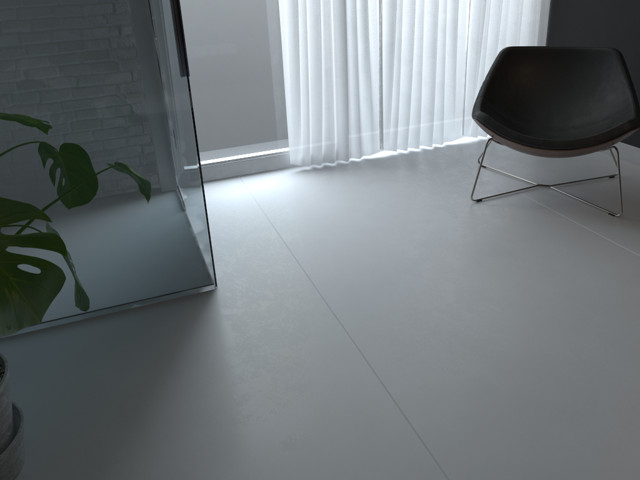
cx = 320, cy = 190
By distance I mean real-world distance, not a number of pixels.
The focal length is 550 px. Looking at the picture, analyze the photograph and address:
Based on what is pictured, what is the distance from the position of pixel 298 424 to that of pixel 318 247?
1017 mm

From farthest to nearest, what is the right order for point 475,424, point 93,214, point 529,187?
1. point 529,187
2. point 93,214
3. point 475,424

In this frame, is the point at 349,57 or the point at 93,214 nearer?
the point at 93,214

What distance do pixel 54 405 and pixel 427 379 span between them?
1110mm

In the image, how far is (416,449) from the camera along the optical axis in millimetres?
1423

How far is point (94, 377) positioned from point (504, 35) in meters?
3.08

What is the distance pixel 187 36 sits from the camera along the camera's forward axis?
302cm

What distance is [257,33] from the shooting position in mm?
3145

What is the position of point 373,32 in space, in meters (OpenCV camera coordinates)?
(0.32, -0.93, 3.26)

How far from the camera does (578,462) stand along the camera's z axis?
4.47 feet

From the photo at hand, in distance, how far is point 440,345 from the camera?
1.80 metres

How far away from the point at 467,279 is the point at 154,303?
1213 millimetres

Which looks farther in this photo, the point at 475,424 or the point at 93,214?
the point at 93,214

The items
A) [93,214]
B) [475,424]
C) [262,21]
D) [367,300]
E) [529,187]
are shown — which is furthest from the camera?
[262,21]

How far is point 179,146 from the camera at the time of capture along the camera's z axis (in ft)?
6.36

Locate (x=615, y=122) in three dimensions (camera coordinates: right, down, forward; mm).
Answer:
(1441, -335, 2694)

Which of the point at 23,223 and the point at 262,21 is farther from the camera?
the point at 262,21

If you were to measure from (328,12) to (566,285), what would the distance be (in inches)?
75.4

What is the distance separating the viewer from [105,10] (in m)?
1.71

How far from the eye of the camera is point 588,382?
1.61m

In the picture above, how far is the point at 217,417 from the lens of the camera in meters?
1.56

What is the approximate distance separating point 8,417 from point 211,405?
1.70ft

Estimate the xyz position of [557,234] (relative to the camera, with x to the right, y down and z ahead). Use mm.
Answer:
(1061, 196, 2463)
